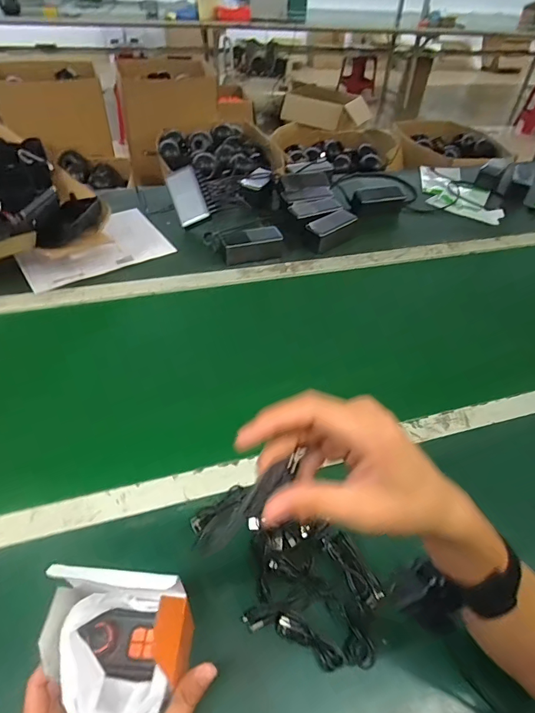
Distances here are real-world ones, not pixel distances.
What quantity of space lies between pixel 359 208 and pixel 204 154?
108.7 centimetres

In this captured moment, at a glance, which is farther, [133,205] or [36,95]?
[36,95]

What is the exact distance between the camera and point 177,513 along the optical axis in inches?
20.56

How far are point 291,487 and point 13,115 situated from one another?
2703 millimetres

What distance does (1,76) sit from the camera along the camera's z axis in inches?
84.18

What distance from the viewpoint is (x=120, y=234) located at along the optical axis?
0.918 metres

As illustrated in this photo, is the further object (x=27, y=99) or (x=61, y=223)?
(x=27, y=99)

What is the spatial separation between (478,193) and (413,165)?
3.242ft

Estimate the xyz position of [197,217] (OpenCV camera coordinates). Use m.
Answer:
(-0.157, -0.312, 0.951)

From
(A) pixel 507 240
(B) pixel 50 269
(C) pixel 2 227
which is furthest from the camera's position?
(A) pixel 507 240

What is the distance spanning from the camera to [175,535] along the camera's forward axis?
0.504 metres

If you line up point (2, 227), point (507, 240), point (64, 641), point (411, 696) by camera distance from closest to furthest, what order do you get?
point (64, 641)
point (411, 696)
point (2, 227)
point (507, 240)

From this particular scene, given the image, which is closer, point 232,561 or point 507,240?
point 232,561

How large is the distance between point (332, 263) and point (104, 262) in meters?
0.476

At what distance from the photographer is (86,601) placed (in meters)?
0.343

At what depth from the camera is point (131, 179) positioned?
2.004 metres

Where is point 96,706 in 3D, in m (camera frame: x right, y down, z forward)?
(-0.121, 0.249, 0.300)

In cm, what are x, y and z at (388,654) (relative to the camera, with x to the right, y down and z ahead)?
(12.3, 30.3, 42.9)

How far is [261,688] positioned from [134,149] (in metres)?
2.630

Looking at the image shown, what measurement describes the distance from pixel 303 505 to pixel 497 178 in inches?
56.47

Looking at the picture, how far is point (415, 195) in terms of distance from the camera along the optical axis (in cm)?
119.2

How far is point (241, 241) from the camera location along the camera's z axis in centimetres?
88.2

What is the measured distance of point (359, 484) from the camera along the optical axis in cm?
25.5
